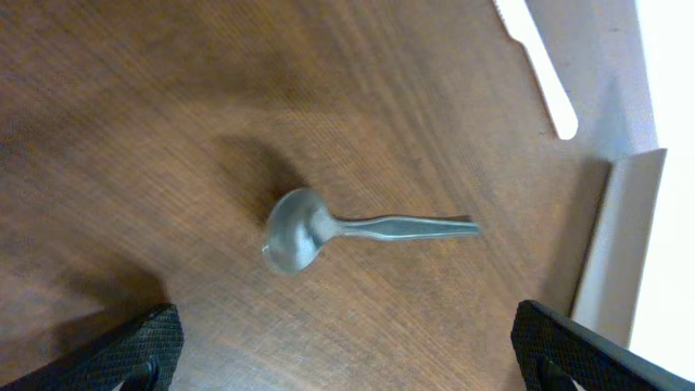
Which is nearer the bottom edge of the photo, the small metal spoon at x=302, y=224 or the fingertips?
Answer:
The fingertips.
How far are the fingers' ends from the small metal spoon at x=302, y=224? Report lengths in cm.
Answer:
~3.4 cm.
